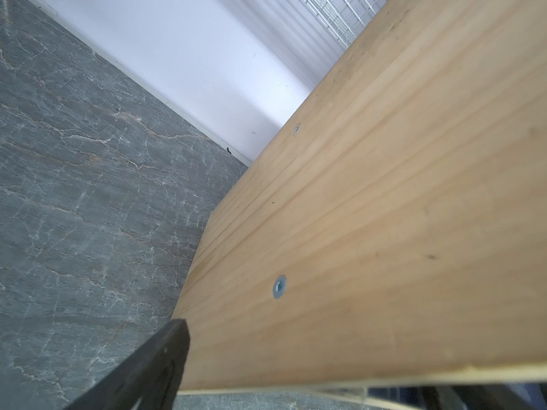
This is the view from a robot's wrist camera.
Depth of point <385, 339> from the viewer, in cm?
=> 6
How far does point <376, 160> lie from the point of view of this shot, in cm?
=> 9
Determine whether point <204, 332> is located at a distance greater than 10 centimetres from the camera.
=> Yes.
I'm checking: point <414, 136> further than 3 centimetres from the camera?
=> Yes.
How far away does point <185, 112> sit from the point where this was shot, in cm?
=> 42
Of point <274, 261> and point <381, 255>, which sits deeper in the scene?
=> point <274, 261>
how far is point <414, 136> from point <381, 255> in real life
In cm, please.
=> 4
